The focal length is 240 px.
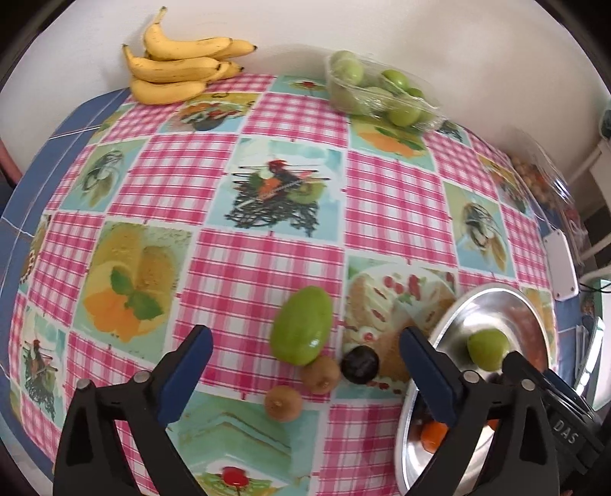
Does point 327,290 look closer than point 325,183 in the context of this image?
Yes

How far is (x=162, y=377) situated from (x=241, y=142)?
0.241m

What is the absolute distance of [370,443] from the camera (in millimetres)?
136

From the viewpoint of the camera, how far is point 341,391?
6.00 inches

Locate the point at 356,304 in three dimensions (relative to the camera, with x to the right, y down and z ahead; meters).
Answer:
(0.041, 0.033, 0.179)

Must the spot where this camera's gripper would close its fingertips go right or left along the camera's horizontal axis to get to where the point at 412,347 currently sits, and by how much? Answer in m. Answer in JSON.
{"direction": "right", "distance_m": 0.052}

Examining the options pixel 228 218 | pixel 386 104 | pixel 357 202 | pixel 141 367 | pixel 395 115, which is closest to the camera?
pixel 141 367

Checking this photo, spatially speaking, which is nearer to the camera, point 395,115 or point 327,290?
point 327,290

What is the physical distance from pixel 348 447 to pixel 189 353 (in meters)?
0.140

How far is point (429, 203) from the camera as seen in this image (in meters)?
0.230

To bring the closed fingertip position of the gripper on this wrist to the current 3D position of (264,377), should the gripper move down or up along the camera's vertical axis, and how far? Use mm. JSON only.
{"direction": "down", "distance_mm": 47}

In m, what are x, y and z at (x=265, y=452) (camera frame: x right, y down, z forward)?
(-0.028, 0.138, 0.127)

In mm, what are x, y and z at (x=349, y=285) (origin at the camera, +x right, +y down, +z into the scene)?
(36, 19, 184)

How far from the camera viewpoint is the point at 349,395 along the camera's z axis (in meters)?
0.152

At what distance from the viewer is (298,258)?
0.616ft

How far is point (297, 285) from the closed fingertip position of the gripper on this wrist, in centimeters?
5.2

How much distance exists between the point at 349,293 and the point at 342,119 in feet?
0.766

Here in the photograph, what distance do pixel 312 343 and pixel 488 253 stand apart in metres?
0.239

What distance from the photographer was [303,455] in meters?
0.129

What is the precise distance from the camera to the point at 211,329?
15.9 cm

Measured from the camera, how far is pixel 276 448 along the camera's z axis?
0.426ft

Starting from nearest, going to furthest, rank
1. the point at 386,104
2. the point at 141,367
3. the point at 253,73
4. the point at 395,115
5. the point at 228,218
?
the point at 141,367, the point at 228,218, the point at 386,104, the point at 395,115, the point at 253,73

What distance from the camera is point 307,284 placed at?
0.181 metres

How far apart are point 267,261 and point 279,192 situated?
71mm

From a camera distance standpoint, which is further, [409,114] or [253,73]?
[253,73]

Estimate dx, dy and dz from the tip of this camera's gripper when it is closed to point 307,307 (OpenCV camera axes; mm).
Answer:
(2, -6, 15)

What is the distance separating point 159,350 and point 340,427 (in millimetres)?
148
